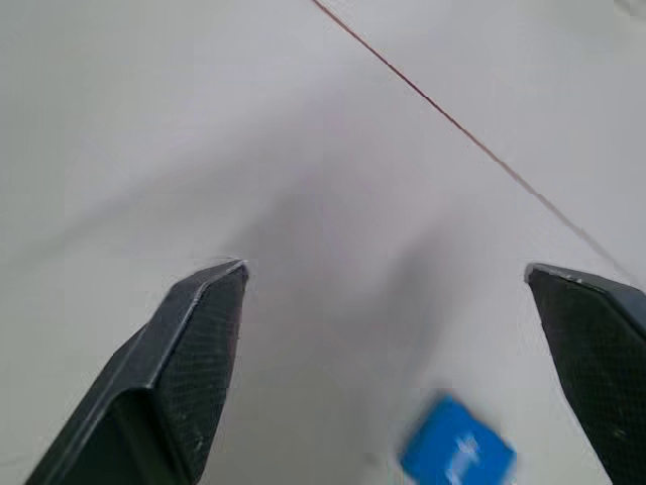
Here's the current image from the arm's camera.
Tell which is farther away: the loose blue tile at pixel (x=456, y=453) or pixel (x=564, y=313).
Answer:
the loose blue tile at pixel (x=456, y=453)
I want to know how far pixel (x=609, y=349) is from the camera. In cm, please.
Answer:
6.8 centimeters
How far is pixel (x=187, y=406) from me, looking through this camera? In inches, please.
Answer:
2.5 inches
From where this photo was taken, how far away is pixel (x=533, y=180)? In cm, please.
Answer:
22.5 centimeters
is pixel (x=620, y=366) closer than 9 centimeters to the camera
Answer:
yep
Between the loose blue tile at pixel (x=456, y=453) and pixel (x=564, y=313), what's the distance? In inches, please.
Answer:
3.4 inches
